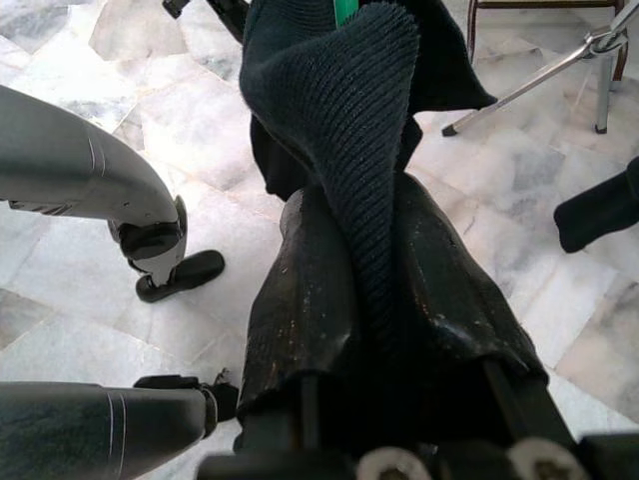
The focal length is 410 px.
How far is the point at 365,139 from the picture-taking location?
0.210ft

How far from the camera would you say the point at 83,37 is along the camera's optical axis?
1.117m

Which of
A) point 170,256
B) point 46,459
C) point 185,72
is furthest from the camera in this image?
point 185,72

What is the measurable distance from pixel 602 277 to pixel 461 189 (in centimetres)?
38.8

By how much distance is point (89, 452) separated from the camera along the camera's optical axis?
0.290m

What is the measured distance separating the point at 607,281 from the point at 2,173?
44.90 inches

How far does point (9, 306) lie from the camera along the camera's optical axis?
0.847 metres

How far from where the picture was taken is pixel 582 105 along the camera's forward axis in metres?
1.135

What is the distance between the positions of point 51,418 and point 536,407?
0.317m

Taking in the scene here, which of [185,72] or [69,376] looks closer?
[69,376]

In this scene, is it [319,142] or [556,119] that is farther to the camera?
[556,119]

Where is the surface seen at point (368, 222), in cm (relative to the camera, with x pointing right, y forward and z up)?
(0.8, 6.4, 0.2)

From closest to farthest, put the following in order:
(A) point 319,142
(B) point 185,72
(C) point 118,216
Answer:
(A) point 319,142 < (C) point 118,216 < (B) point 185,72

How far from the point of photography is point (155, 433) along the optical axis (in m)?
0.359

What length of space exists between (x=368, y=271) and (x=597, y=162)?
4.130ft

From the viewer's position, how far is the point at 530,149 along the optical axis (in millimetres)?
1071

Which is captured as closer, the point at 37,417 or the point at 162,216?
the point at 37,417

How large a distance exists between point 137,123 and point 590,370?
3.990 ft

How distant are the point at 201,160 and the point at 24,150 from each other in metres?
0.716

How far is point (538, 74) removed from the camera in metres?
0.899

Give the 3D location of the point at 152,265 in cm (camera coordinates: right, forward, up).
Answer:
(-24.9, 59.9, -4.5)

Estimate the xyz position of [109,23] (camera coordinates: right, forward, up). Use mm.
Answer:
(-596, 1138, 598)

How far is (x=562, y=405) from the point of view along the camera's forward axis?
33.86 inches
